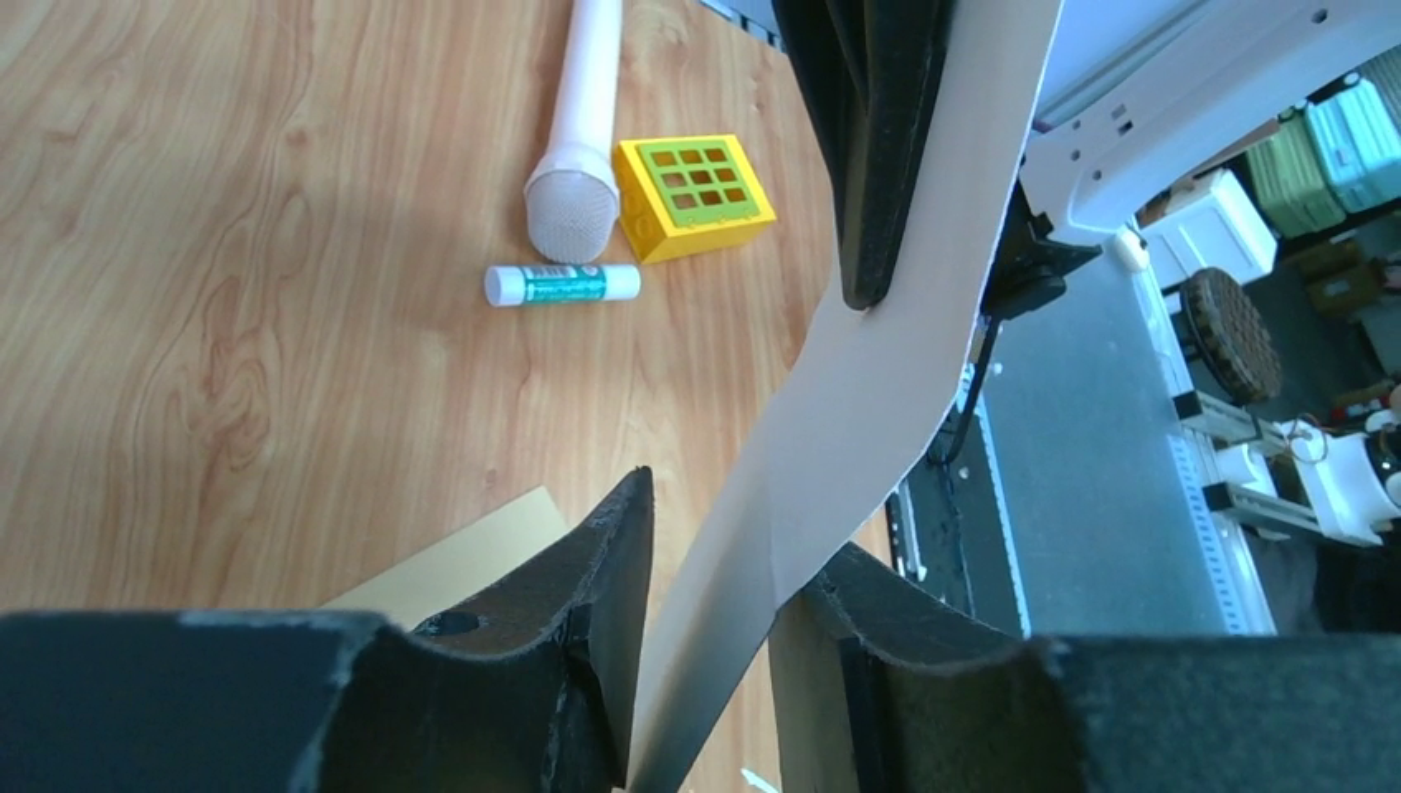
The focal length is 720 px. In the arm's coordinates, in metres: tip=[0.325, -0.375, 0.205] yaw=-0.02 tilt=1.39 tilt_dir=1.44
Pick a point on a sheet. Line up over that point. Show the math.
Sheet: at (853, 413)
Where the gripper would land: (464, 622)
Offset right in the image ≈ 0.001 m
Offset up in the image ≈ 0.000 m
Image right, in the arm's axes = (cos(yaw), sin(yaw)) = (cos(-0.02), sin(-0.02)) = (1.000, -0.020)
Image up, in the arm's axes = (-sin(yaw), cos(yaw)) = (0.020, 1.000)
Move = offset right × image right + offset up × image up = 0.001 × (1.000, -0.020) + 0.000 × (0.020, 1.000) = (0.001, 0.000) m
Goal = tip + move = (0.325, -0.375) + (0.001, 0.000) = (0.326, -0.375) m
Length of the move = √(0.001² + 0.000²) = 0.001 m
Lined up before the move (within 0.02 m)? 0.001 < 0.02, so yes
